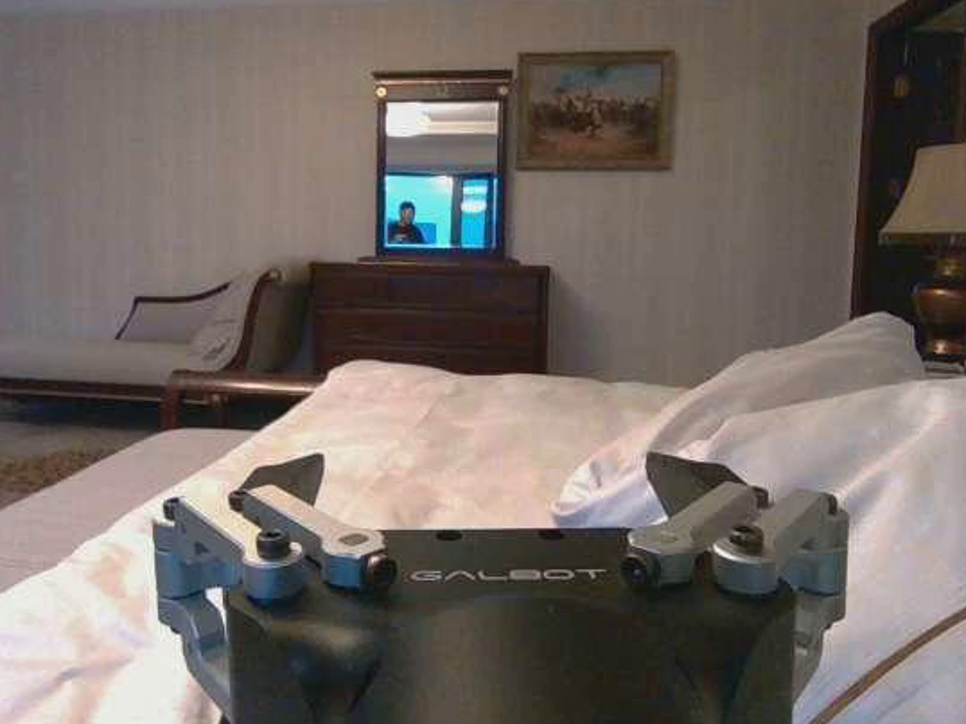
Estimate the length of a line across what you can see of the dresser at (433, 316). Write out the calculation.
Real size ≈ 108.5 cm
Opposite edges: (314, 315), (546, 318)
Size in pixels = sqrt((546 - 314)^2 + (318 - 315)^2) = 232 px
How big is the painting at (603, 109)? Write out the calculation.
Real size ≈ 76.4 cm
Opposite edges: (519, 109), (672, 109)
Size in pixels = 672 - 519 = 153 px
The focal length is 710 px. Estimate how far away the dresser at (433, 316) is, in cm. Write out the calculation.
Depth = focal length * real size / size in pixels = 710 * 108.5 / 232 = 332.0 cm
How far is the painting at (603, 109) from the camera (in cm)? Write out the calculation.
Depth = focal length * real size / size in pixels = 710 * 76.4 / 153 = 354.5 cm
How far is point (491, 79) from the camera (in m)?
3.58
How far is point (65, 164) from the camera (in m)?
3.91
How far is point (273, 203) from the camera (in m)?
3.80
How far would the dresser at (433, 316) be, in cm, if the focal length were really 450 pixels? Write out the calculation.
Depth = focal length * real size / size in pixels = 450 * 108.5 / 232 = 210.5 cm
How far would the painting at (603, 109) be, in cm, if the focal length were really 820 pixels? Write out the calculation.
Depth = focal length * real size / size in pixels = 820 * 76.4 / 153 = 409.5 cm
